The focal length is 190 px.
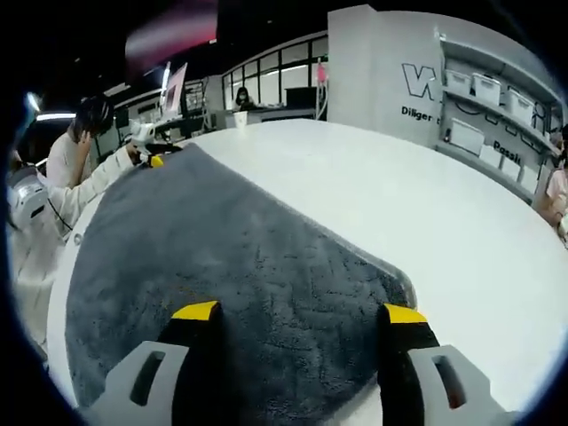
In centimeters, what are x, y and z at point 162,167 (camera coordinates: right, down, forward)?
(-35.6, -14.6, 40.4)

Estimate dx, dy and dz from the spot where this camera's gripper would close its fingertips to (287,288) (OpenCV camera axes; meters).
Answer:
(-0.016, -0.006, 0.004)

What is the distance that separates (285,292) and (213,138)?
736 millimetres

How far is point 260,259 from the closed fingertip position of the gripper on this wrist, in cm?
5.3

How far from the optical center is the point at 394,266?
14.7 cm

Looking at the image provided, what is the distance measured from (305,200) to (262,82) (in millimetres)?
5614

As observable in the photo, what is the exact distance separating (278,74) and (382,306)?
518.8cm

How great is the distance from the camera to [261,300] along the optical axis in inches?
4.84

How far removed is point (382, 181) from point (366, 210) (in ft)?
0.375

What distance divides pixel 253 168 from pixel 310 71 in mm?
4096

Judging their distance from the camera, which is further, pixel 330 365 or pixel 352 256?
pixel 352 256

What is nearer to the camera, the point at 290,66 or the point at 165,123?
the point at 165,123

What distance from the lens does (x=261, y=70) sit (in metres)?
3.983

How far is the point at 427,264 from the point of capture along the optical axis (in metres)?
0.145

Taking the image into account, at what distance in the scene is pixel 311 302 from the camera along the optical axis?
0.122 meters

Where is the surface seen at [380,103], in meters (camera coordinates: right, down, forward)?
(1.175, -1.607, 2.003)

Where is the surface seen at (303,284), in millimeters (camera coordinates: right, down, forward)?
(7, 47, 134)

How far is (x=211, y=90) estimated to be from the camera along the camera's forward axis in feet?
16.218

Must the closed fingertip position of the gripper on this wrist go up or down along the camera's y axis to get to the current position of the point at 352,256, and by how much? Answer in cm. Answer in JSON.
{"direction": "up", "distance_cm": 2.4}

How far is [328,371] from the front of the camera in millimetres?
81

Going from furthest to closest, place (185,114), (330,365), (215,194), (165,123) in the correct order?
(185,114) → (165,123) → (215,194) → (330,365)

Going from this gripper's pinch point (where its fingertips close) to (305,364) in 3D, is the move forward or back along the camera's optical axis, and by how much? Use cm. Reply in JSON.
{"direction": "back", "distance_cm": 4.2}

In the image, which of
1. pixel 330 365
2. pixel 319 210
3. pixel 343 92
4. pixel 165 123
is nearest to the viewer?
pixel 330 365

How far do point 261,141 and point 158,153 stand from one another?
36.5 centimetres

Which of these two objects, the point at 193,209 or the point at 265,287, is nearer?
the point at 265,287

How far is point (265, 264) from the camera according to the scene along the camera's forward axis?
15.0cm

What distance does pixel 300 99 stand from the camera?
10.414ft
